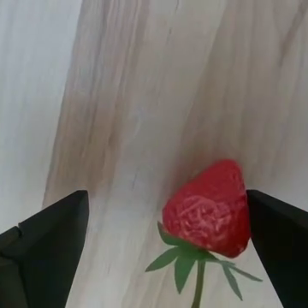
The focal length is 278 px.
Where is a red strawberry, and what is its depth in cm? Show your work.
Location: (209, 211)
Endpoints: (178, 189), (249, 215)
Size in pixels = sqrt((249 - 178)**2 + (215 - 189)**2) = 76 px
Physical size ~ 2.5 cm
Distance = focal length * physical size / size in pixels = 278 * 2.5 / 76 = 9.1 cm
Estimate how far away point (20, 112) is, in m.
0.10
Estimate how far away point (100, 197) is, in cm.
11.6
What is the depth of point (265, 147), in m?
0.11
